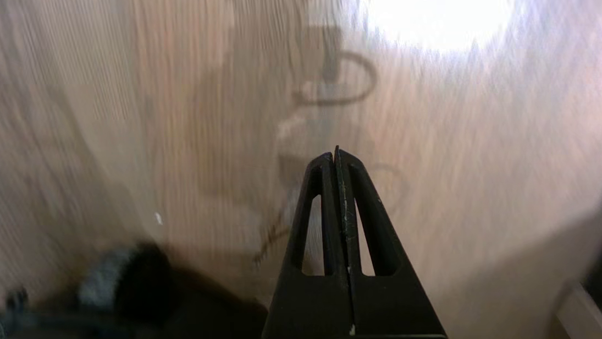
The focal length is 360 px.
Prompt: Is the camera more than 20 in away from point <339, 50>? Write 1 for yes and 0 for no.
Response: 0

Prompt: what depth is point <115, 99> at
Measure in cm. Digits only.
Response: 46.5

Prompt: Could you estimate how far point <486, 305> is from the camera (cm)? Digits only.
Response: 54.7

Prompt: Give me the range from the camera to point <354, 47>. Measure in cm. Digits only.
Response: 40.1

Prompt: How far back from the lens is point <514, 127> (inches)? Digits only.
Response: 16.6

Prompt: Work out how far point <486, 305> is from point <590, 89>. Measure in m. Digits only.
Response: 0.345

